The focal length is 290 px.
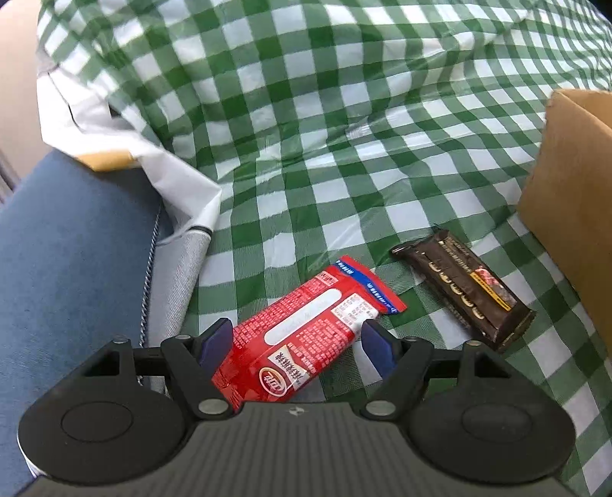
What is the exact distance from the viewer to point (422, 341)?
0.095m

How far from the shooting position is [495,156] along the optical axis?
0.258 metres

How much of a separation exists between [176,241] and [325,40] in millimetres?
272

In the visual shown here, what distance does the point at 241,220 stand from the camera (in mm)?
275

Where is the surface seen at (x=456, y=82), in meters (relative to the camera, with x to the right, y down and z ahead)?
(0.235, -0.257, 0.315)

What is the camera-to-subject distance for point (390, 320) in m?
0.190

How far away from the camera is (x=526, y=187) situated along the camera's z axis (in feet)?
0.623

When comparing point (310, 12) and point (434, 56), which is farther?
point (434, 56)

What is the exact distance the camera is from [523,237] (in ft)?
0.660

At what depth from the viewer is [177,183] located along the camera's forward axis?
222mm

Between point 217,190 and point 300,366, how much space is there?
0.161 meters

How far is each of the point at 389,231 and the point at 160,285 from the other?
0.199m

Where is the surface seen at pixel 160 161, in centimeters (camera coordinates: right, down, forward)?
(-11.4, -7.8, 20.6)

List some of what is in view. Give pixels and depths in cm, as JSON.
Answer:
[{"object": "red snack packet", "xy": [306, 329], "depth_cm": 16.8}, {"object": "dark chocolate bar", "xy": [465, 289], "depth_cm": 17.5}, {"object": "blue cushion", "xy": [69, 249], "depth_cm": 14.5}, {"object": "green-and-white checked cloth", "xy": [344, 161], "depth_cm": 30.6}]

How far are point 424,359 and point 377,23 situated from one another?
36.8cm

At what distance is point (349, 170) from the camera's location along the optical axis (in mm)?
295

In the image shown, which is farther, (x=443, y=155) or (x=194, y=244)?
(x=443, y=155)
